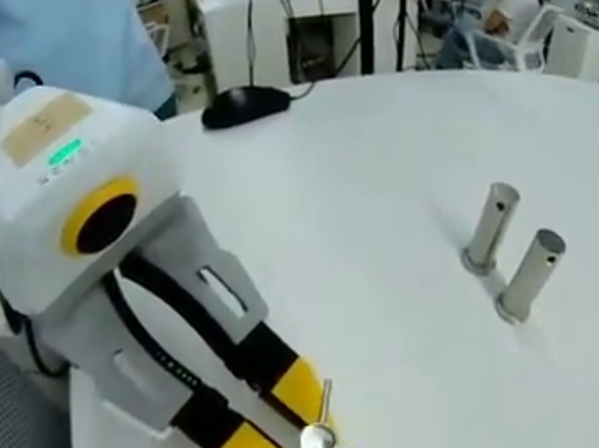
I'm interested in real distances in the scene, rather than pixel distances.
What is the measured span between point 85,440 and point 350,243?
0.223m

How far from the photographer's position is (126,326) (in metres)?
0.119

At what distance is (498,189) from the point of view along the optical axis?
190 millimetres

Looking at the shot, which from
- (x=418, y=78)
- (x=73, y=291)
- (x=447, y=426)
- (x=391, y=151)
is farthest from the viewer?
(x=418, y=78)

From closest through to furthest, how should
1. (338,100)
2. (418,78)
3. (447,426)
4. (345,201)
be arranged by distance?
(447,426) < (345,201) < (338,100) < (418,78)

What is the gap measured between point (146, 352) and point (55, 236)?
0.065m

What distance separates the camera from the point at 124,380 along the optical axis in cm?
11.2

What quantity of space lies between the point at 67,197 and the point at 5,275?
0.095ft

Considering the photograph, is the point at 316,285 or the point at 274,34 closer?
the point at 316,285

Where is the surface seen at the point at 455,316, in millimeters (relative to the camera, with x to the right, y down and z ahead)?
(97, 54, 201)

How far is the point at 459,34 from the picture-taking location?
1.729 m

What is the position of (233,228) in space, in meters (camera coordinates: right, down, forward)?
(-0.052, 0.003, 0.278)

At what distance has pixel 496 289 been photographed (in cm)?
21.2

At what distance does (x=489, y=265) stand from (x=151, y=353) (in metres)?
0.214

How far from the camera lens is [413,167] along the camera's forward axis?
0.321 meters

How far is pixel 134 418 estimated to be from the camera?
10.8 centimetres

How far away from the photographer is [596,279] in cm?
20.8

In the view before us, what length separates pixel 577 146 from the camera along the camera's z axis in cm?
35.8

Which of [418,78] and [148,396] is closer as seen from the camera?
[148,396]

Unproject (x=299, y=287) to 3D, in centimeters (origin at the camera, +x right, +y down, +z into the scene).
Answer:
(0.0, 4.1, 22.9)

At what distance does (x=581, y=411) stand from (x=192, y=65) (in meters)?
3.415

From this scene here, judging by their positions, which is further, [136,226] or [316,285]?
[316,285]

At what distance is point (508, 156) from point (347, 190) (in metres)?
0.190
